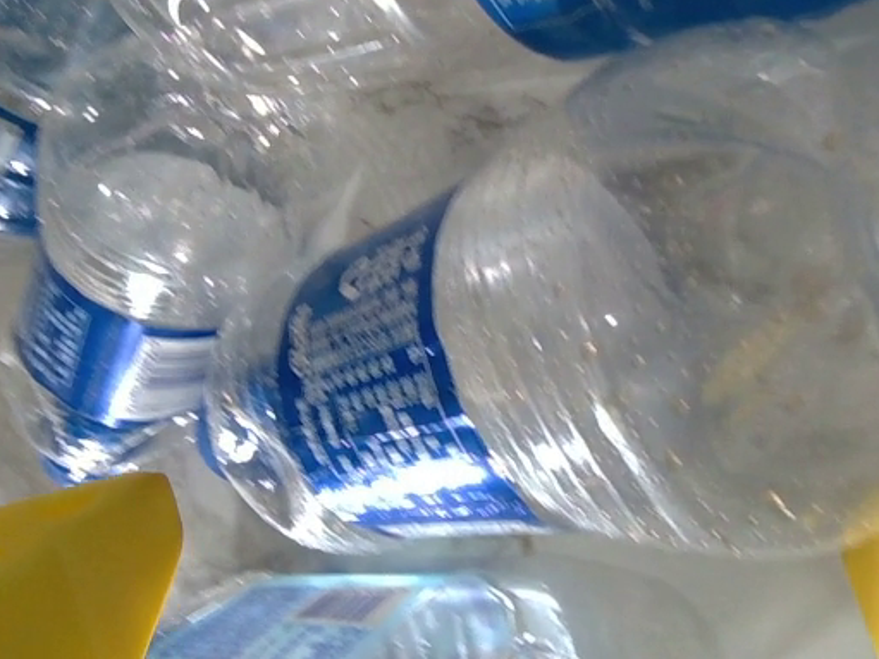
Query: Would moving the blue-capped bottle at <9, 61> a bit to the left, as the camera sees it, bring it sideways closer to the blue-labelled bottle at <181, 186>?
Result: no
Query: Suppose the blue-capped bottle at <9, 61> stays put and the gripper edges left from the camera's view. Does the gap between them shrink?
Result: yes
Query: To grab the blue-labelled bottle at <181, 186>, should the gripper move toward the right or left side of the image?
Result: left
